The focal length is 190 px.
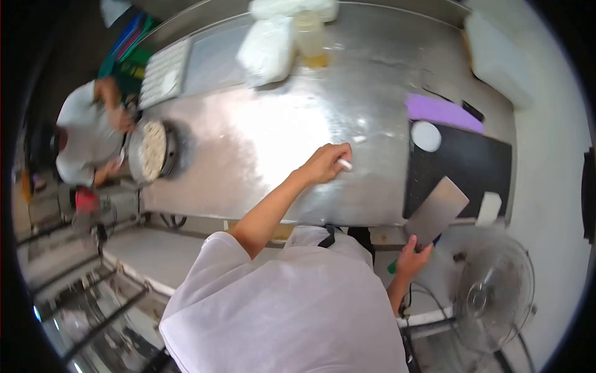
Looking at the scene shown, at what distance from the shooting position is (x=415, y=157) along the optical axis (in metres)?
0.49

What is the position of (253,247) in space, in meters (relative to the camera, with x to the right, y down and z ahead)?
(-0.112, 0.112, 0.390)

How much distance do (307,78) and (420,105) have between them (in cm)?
36.6

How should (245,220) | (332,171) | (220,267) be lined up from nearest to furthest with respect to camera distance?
(220,267) → (245,220) → (332,171)

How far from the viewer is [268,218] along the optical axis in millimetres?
394

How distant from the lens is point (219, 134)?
0.58 m

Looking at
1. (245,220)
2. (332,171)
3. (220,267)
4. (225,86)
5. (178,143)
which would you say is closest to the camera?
(220,267)

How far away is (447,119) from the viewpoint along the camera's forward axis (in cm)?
45.4

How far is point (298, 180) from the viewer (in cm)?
43.2

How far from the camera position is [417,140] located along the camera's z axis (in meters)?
0.48

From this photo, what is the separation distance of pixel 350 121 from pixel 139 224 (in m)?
2.18

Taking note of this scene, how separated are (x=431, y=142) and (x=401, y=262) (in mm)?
358

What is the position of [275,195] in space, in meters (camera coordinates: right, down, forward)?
(-0.066, 0.001, 0.414)

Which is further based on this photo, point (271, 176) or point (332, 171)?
point (271, 176)

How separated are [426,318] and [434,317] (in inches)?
1.71

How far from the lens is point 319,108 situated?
1.736 feet

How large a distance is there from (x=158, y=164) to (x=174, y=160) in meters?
0.07

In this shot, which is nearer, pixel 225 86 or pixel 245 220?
pixel 245 220

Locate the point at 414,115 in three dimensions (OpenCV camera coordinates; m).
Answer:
(0.336, -0.244, 0.480)

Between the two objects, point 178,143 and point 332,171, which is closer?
point 332,171

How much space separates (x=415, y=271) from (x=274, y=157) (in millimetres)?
532

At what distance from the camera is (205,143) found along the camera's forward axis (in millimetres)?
598

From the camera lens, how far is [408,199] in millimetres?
531
